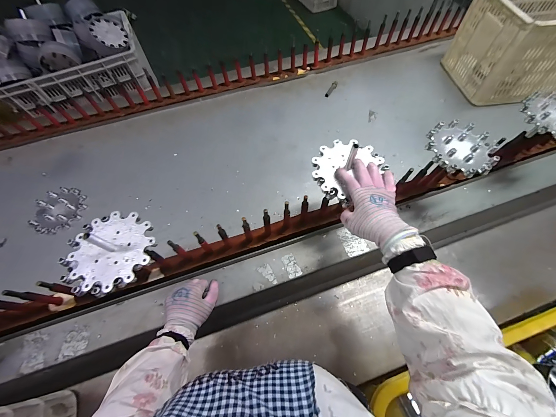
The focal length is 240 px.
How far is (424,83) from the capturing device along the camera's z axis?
0.95m

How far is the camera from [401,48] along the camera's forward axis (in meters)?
1.05

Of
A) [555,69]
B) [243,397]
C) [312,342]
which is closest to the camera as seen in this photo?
[243,397]

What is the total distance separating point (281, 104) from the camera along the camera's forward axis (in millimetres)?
893

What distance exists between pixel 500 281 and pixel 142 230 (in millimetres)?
962

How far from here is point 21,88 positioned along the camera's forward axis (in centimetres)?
126.7

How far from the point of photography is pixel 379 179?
475 millimetres

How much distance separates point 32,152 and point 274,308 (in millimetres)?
1123

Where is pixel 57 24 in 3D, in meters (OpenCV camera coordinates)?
(-1.178, -0.985, 1.297)

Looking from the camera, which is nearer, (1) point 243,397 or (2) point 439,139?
(1) point 243,397

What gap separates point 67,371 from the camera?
2.202 ft

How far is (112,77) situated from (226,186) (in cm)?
110.6

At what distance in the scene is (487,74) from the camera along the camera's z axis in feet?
2.65

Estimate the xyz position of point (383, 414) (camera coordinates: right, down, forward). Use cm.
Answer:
(22.2, 43.5, 51.5)

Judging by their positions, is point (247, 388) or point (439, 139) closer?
point (247, 388)

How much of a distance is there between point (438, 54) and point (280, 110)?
73.8 centimetres

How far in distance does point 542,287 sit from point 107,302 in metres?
1.24

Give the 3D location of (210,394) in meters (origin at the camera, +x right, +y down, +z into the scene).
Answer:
(-0.077, 0.210, 0.276)

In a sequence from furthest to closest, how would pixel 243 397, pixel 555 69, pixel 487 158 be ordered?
pixel 555 69, pixel 487 158, pixel 243 397

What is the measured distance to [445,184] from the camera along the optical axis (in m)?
0.70

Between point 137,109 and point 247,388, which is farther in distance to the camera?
point 137,109

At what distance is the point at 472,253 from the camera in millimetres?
766

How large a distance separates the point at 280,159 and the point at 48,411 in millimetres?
875
